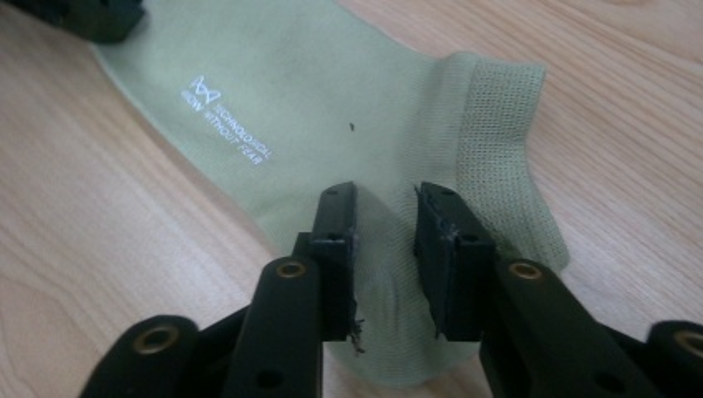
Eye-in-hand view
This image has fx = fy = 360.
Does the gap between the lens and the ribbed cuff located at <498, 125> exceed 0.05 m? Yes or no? yes
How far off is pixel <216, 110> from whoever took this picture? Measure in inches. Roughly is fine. approx. 5 in
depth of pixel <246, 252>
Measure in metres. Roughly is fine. approx. 0.12 m
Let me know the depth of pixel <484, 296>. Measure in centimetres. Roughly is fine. approx. 7 cm
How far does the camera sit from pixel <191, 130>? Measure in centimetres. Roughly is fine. approx. 13 cm
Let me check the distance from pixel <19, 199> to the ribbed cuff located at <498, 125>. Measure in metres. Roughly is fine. approx. 0.16 m
